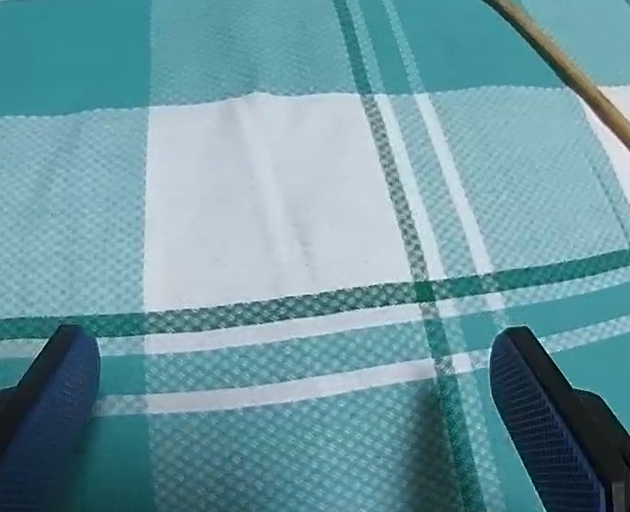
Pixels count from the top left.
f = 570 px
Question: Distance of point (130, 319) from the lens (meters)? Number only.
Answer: 0.15

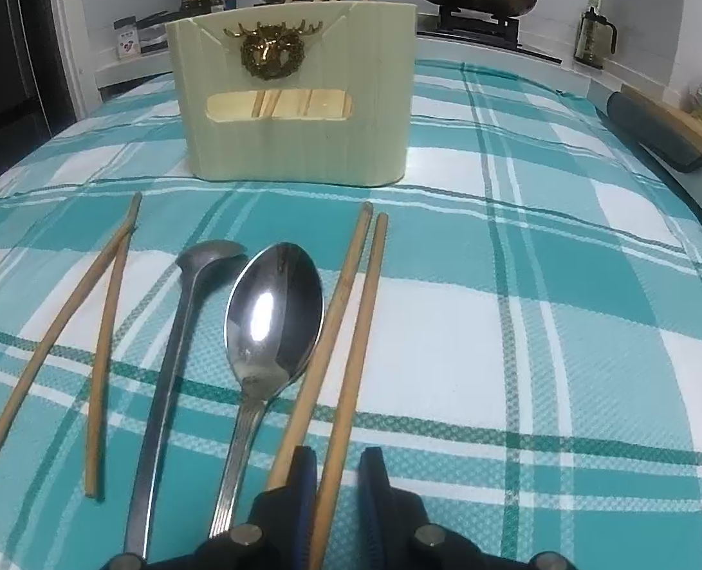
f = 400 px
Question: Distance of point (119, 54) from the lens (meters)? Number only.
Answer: 0.71

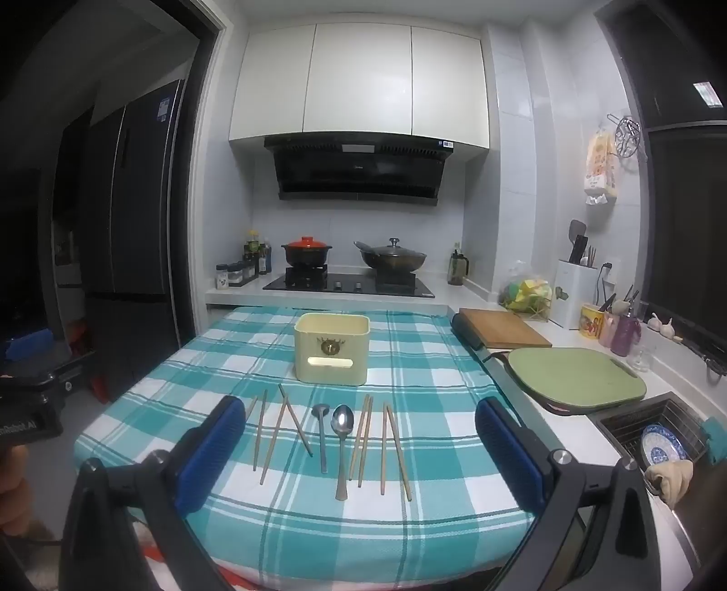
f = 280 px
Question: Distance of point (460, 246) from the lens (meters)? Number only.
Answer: 1.54

